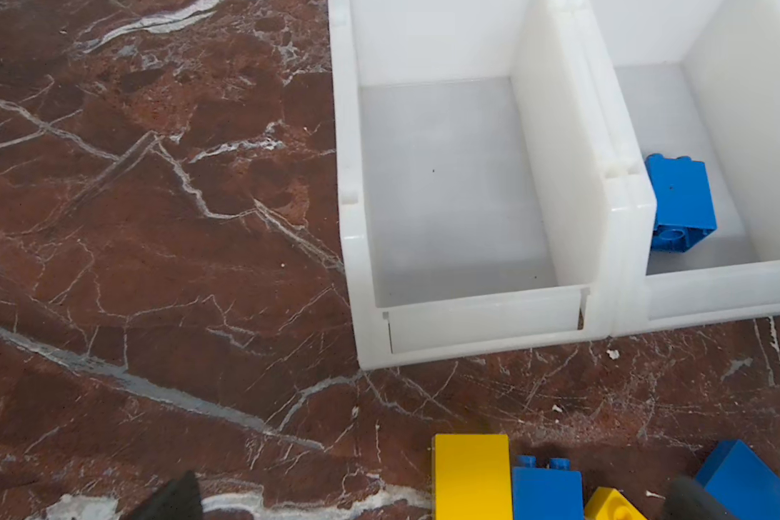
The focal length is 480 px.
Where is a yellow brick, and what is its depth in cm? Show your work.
Pixel: (471, 462)
Edge pixels: (433, 495), (511, 495)
Size in the image = 511 − 433 = 78 px
Actual size ≈ 3.2 cm
Distance from the camera = focal length × actual size / size in the image = 480 × 3.2 / 78 = 19.7 cm
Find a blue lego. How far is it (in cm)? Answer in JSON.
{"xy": [738, 477], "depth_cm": 22.1}
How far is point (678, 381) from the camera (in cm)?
25.2
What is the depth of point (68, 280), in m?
0.255
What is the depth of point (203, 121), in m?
0.297
